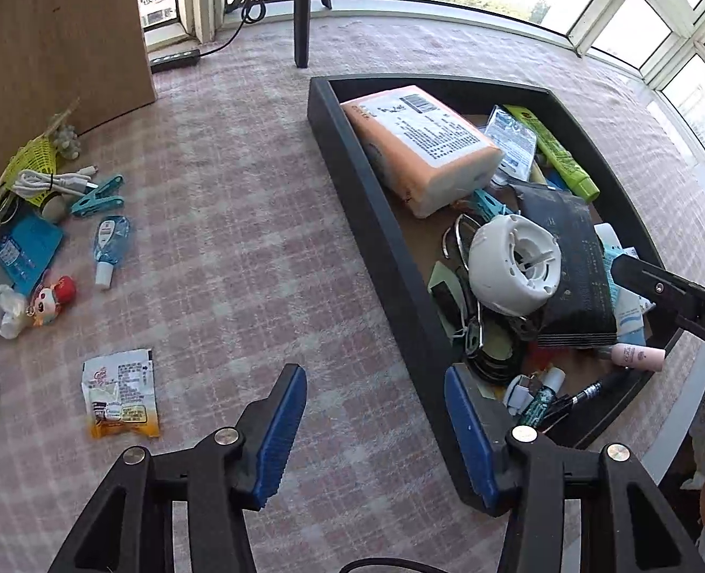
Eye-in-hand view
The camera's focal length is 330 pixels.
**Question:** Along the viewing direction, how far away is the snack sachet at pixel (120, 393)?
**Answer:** 17.1 cm

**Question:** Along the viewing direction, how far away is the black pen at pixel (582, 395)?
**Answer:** 20.7 cm

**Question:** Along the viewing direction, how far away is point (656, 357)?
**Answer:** 17.8 cm

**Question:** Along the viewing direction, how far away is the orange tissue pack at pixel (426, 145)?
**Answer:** 21.4 cm

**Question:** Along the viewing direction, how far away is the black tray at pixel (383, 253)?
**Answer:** 20.2 cm

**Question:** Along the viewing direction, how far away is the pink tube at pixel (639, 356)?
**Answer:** 19.7 cm

